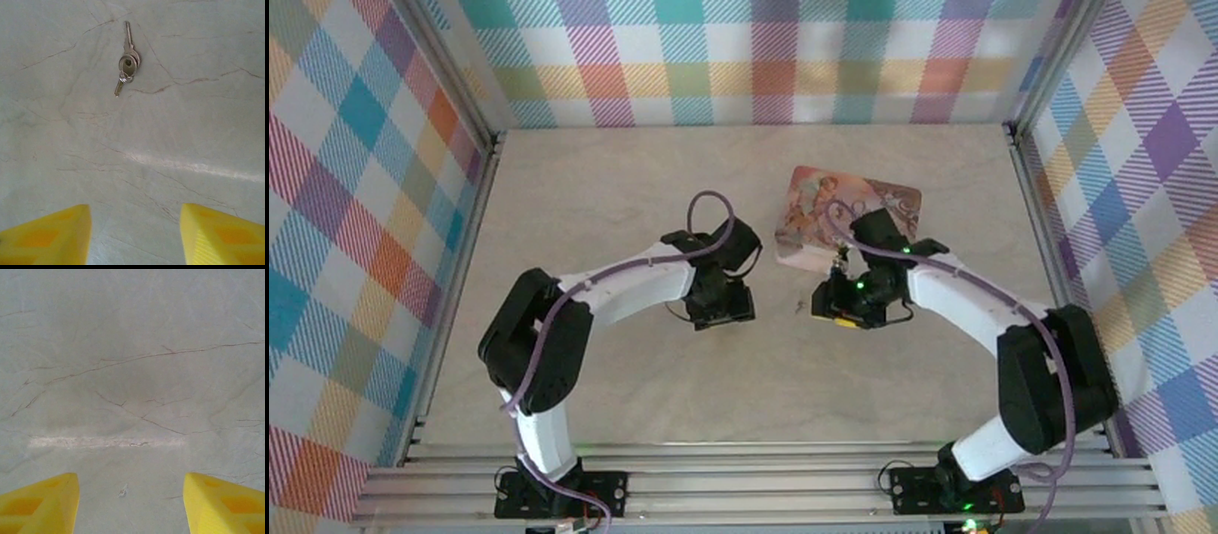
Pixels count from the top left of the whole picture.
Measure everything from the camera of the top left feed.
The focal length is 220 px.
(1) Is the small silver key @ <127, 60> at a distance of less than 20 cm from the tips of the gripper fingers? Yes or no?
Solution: yes
